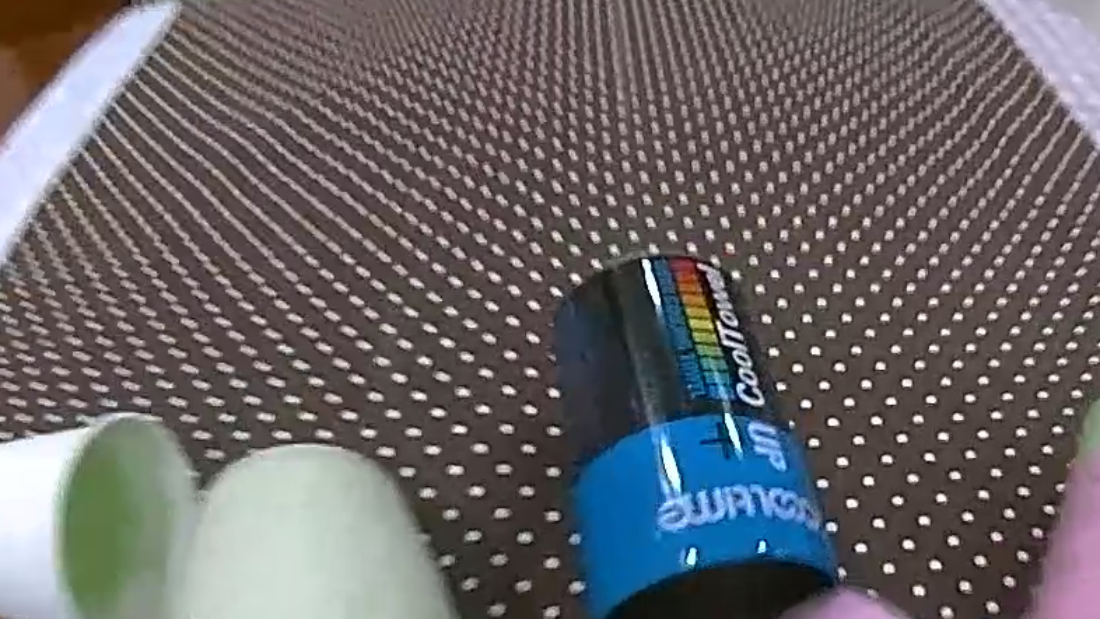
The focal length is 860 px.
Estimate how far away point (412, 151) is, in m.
0.411
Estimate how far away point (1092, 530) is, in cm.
20.5
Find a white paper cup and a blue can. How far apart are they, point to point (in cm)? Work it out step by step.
White paper cup: pixel (63, 534), depth ≈ 19.7 cm
Blue can: pixel (700, 521), depth ≈ 19.9 cm
Gap across the image ≈ 16.7 cm
Depth gap = 19.9 - 19.7 = 0.2 cm
Distance = sqrt(gap across the image^2 + depth gap^2) = sqrt(16.7^2 + 0.2^2) = 16.7 cm
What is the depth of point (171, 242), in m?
0.371
